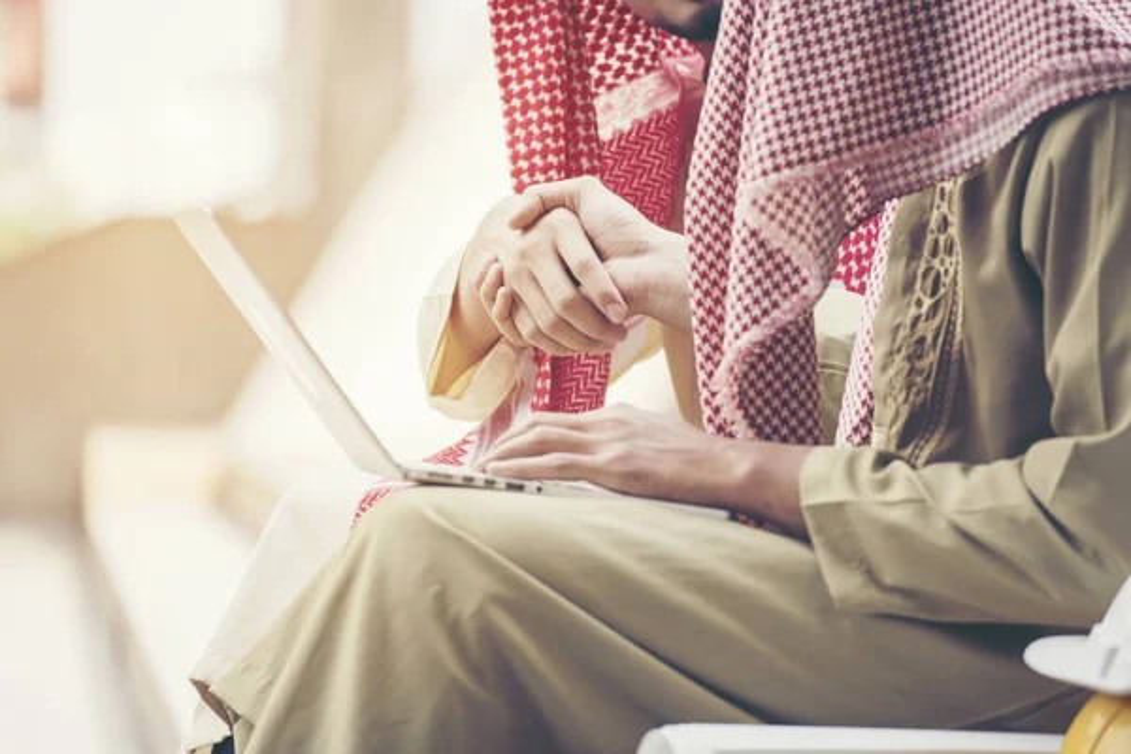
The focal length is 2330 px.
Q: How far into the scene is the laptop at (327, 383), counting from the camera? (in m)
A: approximately 1.55 m
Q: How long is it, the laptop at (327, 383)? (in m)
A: approximately 0.34 m
